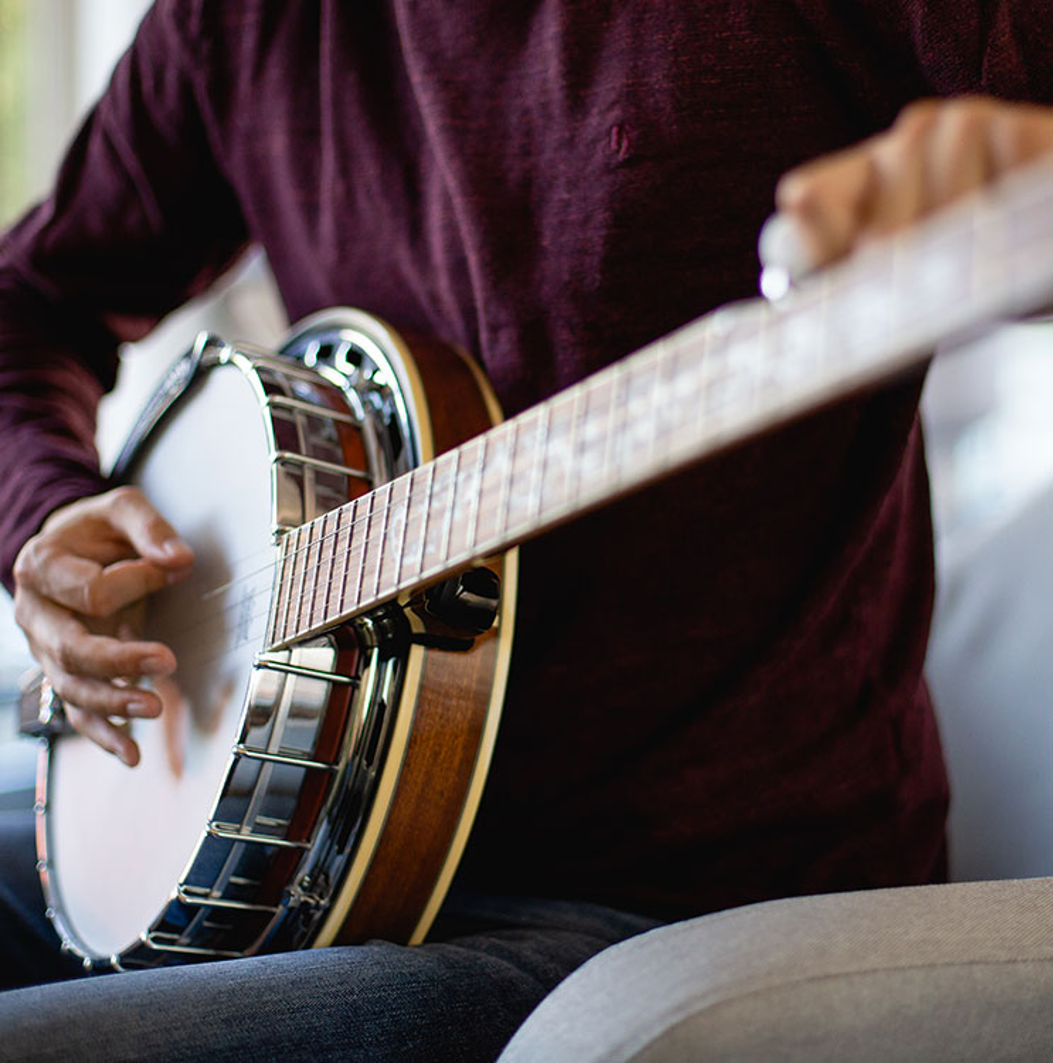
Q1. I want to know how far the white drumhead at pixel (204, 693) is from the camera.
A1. Around 80.4 cm

